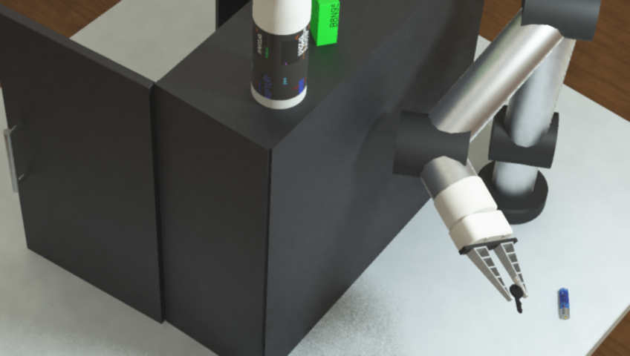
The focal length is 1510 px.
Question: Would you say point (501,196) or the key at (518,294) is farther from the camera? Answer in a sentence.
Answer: Between point (501,196) and the key at (518,294), the one lying at greater depth is point (501,196).

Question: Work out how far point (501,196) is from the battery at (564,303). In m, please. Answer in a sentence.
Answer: Taking depth into account, point (501,196) and the battery at (564,303) are 0.21 metres apart.

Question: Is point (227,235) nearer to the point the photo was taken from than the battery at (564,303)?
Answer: Yes.

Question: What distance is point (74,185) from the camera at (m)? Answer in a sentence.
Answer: Along the camera's viewing axis, point (74,185) is 2.11 metres out.

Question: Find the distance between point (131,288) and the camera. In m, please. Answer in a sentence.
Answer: Seen from the camera, point (131,288) lies at a depth of 2.21 metres.

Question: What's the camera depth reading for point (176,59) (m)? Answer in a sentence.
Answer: In camera coordinates, point (176,59) has a depth of 2.59 metres.

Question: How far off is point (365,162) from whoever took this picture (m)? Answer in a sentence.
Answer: In this image, the depth of point (365,162) is roughly 2.08 metres.

